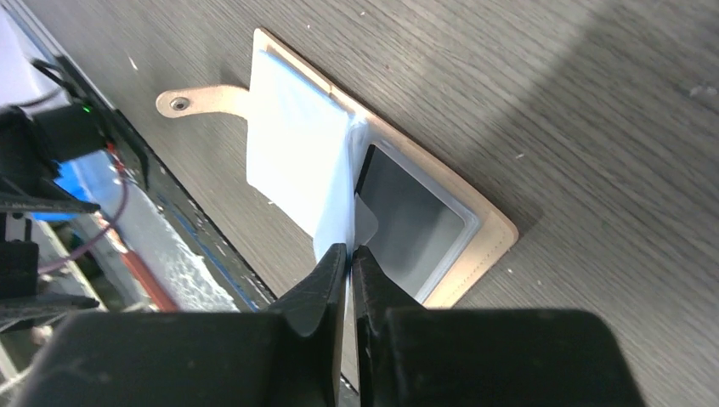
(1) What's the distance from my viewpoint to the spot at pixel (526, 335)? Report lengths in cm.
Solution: ~3.3 centimetres
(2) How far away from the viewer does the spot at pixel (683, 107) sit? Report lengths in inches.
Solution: ~3.6 inches
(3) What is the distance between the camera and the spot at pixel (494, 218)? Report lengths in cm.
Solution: ~14.4 centimetres
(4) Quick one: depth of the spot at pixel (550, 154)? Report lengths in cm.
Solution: ~11.9 centimetres
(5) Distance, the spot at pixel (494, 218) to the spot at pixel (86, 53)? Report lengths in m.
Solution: ~0.459 metres
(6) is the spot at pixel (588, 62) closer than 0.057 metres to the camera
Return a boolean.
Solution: false
